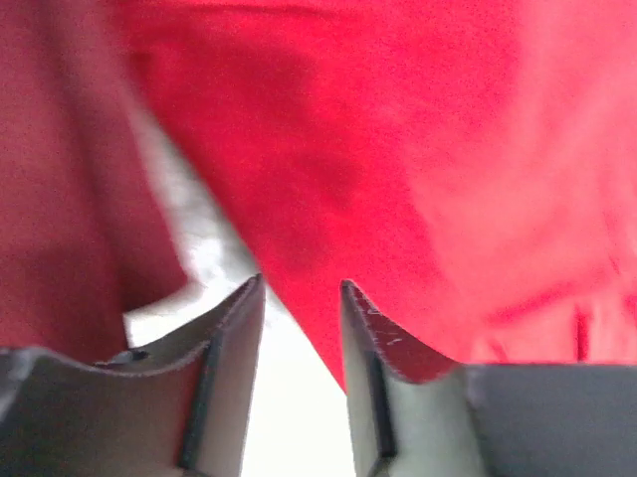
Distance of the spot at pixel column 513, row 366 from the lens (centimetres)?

~3.3 centimetres

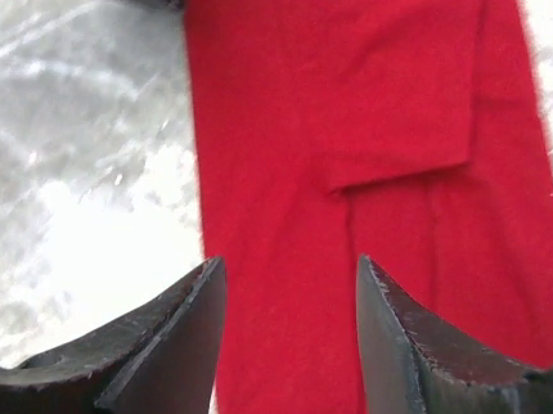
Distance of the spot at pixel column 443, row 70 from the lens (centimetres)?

~37.9 centimetres

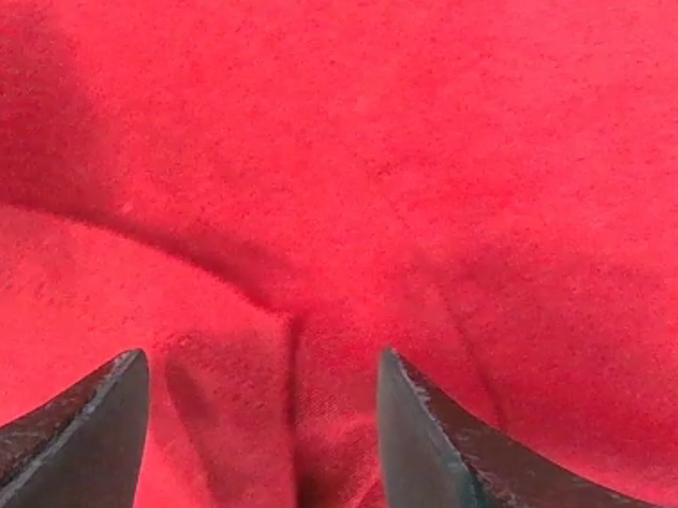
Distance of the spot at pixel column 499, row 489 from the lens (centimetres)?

~7.8 centimetres

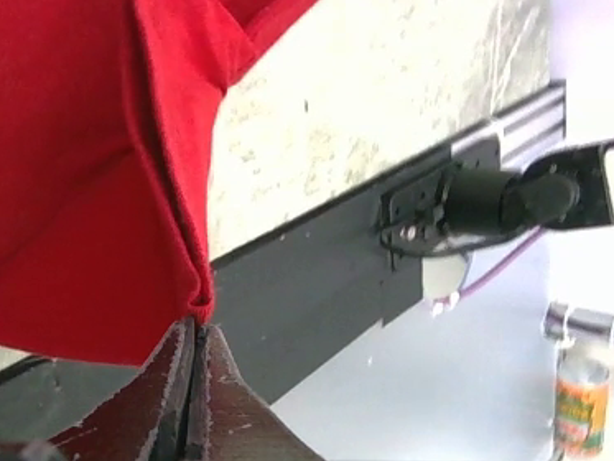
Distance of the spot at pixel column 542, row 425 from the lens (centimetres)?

~93.7 centimetres

